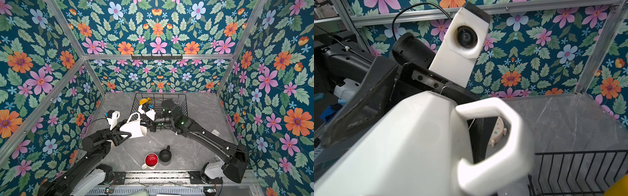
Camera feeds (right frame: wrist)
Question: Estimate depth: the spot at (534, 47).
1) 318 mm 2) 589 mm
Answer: 2

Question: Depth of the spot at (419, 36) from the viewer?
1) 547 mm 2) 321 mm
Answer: 1

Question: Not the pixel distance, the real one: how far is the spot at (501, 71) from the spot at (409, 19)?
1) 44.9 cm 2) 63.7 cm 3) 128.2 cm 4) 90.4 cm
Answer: 1

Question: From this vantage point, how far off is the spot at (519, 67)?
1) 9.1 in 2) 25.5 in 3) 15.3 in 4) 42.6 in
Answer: 2

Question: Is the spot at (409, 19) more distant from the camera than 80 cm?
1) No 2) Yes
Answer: 1

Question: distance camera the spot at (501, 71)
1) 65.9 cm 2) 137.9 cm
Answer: 1

